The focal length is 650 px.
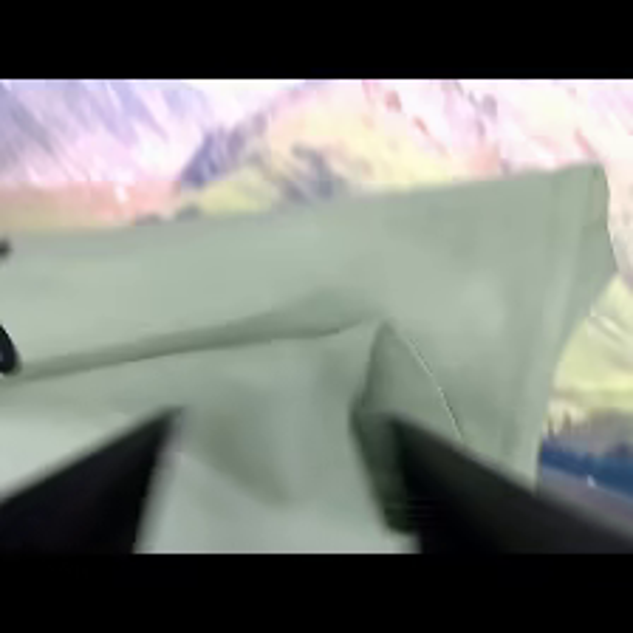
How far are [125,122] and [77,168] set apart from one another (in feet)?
0.105

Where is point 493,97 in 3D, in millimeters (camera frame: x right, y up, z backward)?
(82, 96, -245)

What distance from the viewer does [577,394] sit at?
25.6cm

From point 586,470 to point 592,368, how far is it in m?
0.042

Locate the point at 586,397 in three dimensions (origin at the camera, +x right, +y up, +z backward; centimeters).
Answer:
(12.3, -1.8, -25.6)

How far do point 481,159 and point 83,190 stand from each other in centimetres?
17.6

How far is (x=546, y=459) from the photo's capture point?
0.263 m

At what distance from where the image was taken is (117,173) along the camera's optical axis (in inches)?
11.62

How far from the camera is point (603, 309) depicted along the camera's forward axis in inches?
9.76

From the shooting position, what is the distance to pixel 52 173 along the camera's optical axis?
0.996ft

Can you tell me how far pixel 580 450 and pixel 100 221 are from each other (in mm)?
231

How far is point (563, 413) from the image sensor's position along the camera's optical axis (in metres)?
0.259

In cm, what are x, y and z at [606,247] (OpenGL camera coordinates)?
(12.4, 3.9, -24.3)

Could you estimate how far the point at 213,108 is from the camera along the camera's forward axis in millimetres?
276

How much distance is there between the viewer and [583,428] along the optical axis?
258 mm

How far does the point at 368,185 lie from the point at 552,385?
0.355 ft

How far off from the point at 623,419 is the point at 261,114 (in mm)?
190

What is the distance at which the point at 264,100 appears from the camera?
269mm
